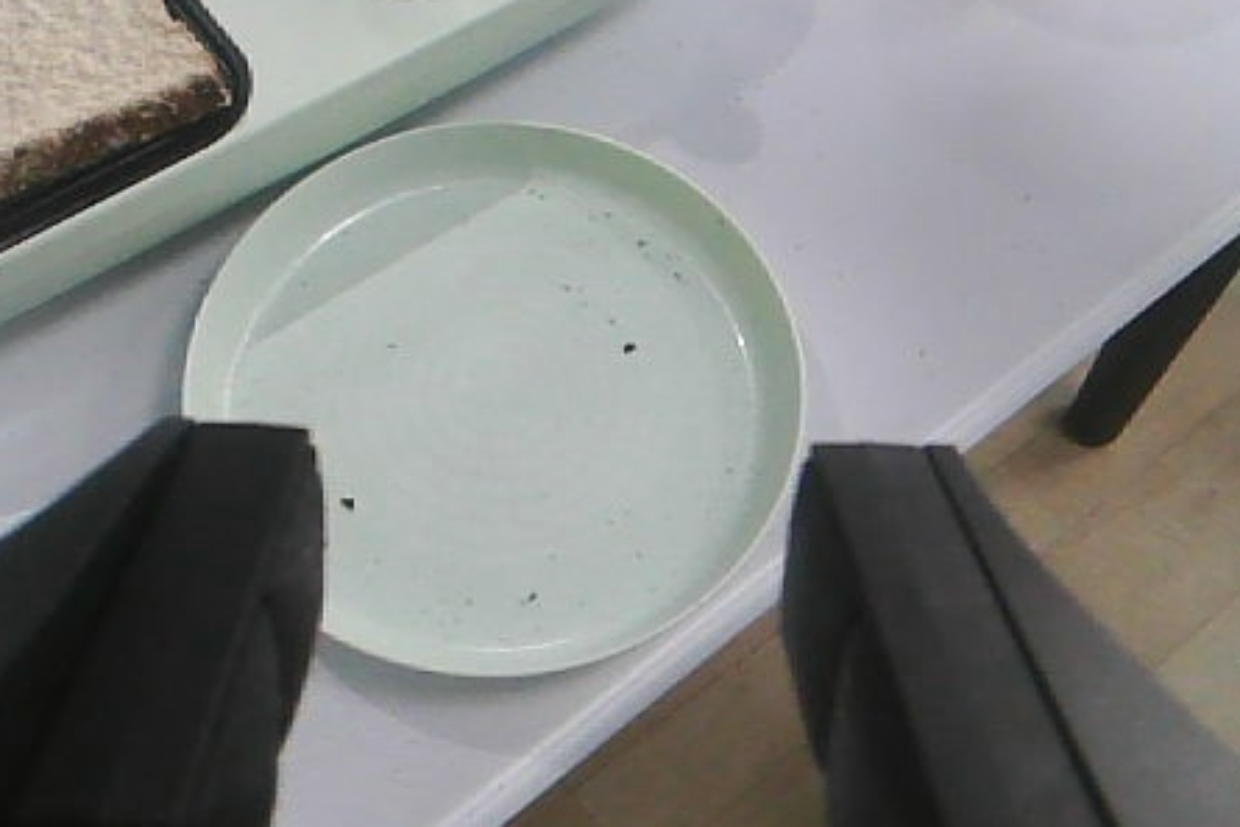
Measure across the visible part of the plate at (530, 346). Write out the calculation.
Physical size ≈ 18.0 cm
Opposite edges: (358, 151), (659, 630)
Size in pixels = √((659 - 358)² + (630 - 151)²) = 566 px
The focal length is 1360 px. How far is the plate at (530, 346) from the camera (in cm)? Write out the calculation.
Distance from the camera = focal length · physical size / size in pixels = 1360 · 18.0 / 566 = 43.3 cm
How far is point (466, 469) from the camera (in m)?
0.409
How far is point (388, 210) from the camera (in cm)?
45.7
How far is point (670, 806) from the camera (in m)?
1.103
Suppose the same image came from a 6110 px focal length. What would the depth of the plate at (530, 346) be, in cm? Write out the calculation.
Distance from the camera = focal length · physical size / size in pixels = 6110 · 18.0 / 566 = 194.3 cm
